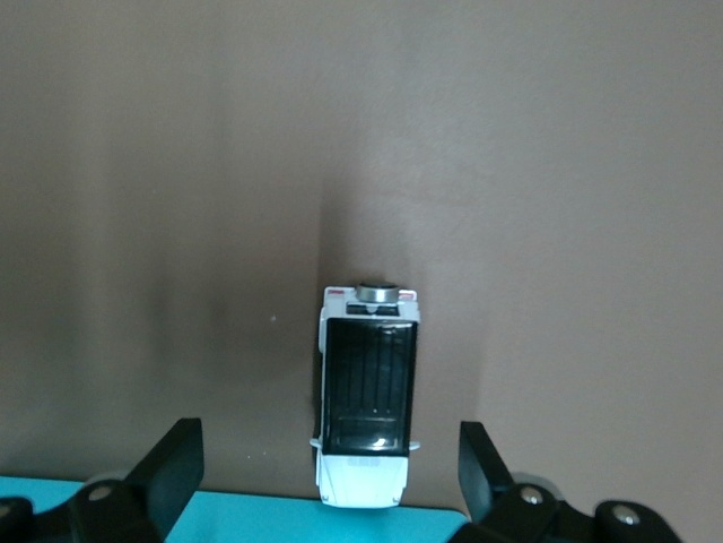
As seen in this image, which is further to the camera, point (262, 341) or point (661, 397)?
point (661, 397)

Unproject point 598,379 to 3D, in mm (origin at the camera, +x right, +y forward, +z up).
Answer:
(142, 264, -65)

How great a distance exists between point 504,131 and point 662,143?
0.091m

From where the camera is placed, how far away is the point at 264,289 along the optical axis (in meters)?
0.243

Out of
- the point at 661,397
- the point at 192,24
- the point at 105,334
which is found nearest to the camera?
the point at 192,24

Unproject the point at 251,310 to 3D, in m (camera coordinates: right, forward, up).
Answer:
(-0.063, 0.245, -0.021)

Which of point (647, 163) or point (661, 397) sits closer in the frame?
point (647, 163)

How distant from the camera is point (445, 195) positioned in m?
0.240

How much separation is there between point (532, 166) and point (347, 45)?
0.388 feet

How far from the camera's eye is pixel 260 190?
0.234 m

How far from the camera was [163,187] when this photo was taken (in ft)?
0.759

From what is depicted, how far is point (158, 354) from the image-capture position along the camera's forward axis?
246mm

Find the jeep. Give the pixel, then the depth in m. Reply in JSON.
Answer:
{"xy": [366, 390], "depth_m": 0.206}

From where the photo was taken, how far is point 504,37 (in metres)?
0.228

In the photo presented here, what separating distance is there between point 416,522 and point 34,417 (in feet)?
0.746

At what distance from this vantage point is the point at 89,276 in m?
0.237

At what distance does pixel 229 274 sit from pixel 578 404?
222 millimetres

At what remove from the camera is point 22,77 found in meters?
0.219
